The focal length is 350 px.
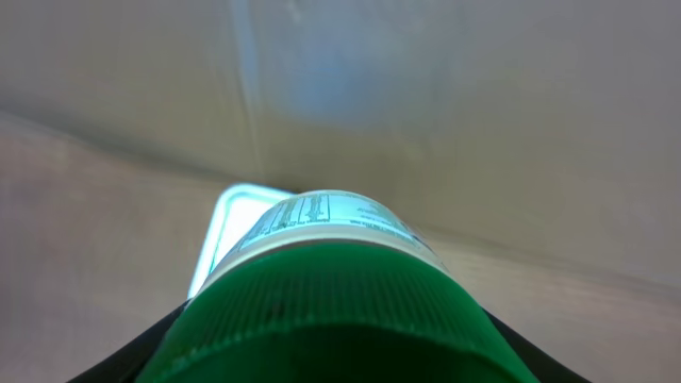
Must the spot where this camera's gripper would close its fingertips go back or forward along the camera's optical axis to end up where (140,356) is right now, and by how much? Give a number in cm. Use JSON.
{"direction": "back", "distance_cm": 3.3}

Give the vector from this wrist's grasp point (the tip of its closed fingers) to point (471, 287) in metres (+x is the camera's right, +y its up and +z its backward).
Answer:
(0.134, -0.062, -0.247)

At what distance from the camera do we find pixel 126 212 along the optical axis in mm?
370

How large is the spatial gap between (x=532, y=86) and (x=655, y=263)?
0.765ft

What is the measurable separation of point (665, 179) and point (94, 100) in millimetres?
483

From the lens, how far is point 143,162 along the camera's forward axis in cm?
40.6

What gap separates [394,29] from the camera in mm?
200

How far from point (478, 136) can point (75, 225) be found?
40.0 centimetres

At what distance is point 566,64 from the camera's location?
189mm

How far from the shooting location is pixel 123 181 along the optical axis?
39.2 centimetres

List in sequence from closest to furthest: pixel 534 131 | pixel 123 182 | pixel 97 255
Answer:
pixel 534 131
pixel 97 255
pixel 123 182

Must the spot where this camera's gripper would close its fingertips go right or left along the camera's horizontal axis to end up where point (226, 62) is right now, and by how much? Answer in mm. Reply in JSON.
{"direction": "left", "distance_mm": 81}

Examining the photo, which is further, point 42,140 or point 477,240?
point 42,140

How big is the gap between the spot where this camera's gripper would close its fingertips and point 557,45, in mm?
185

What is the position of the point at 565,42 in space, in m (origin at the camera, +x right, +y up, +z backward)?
(0.120, 0.078, -0.180)

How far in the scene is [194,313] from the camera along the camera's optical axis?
2.77 inches

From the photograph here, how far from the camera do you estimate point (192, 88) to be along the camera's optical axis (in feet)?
0.933

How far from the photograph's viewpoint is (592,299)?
0.341m

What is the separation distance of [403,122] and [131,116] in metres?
0.270

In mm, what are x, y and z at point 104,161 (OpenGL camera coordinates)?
(-276, 34, -406)

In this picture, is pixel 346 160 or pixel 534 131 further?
pixel 346 160

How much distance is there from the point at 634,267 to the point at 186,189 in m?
0.460

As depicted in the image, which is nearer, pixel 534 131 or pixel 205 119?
pixel 534 131

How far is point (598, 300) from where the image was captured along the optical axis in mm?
341

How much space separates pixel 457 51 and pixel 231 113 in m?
0.187

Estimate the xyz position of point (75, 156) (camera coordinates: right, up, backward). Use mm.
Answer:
(-313, 40, -407)

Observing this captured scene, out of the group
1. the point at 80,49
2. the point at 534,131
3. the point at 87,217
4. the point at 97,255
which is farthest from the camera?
the point at 87,217
